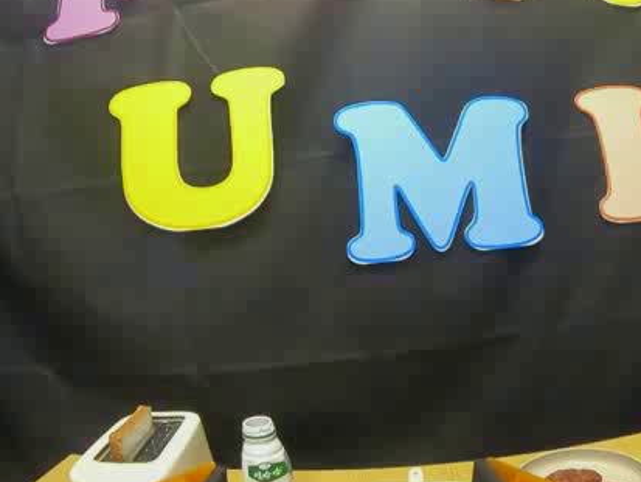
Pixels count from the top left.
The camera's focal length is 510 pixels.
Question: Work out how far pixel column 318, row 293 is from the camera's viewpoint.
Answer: Roughly 85.6 cm.

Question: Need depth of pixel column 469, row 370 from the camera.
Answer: Roughly 84.5 cm.

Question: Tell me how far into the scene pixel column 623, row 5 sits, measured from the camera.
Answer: Roughly 88.8 cm.

